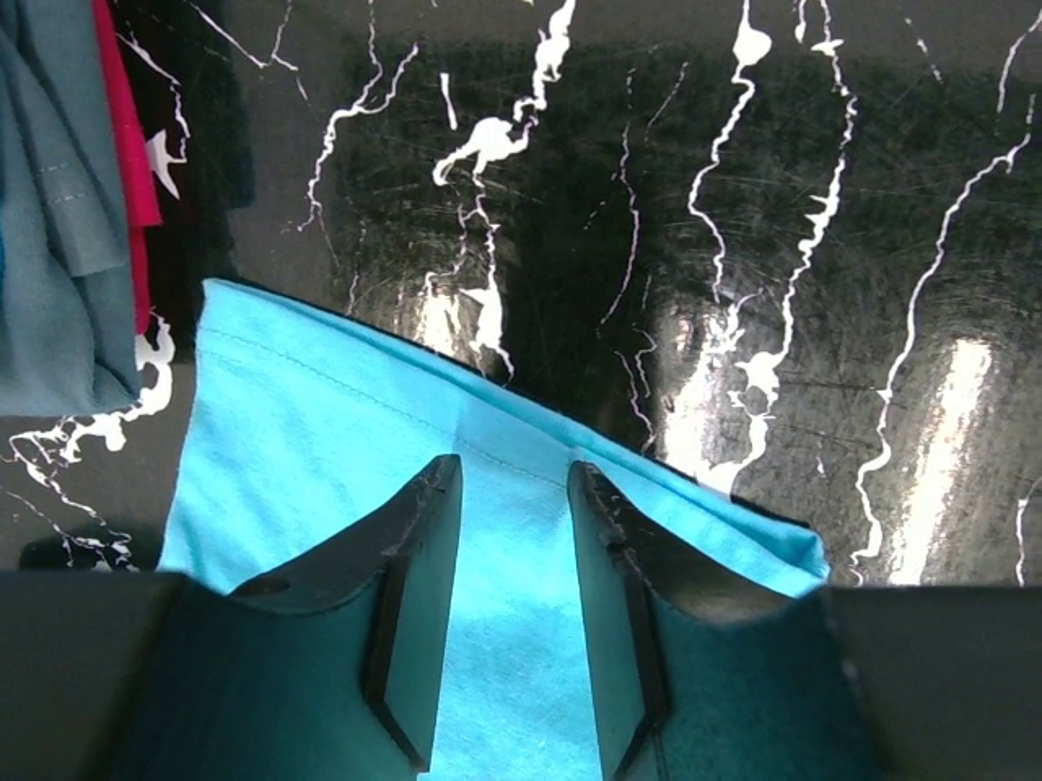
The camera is 14.7 centimetres above the table.
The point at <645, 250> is 0.0 centimetres above the table.
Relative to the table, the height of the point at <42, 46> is 2.5 centimetres.
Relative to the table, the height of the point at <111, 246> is 2.2 centimetres.
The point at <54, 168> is 2.8 centimetres above the table.
